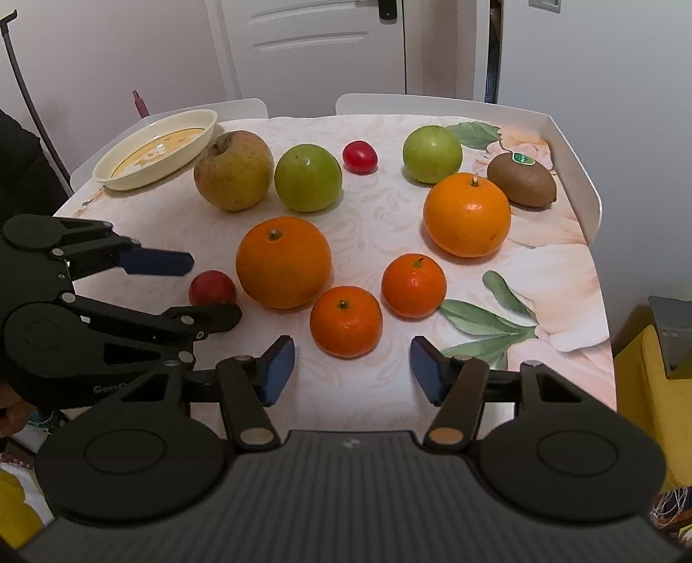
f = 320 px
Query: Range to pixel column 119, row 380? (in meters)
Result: It's about 0.090m away.
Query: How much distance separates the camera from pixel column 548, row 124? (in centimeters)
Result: That's 30.0cm.
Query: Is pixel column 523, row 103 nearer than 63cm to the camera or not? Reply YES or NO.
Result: YES
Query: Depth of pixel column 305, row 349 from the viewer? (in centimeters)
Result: Its depth is about 17.5cm.
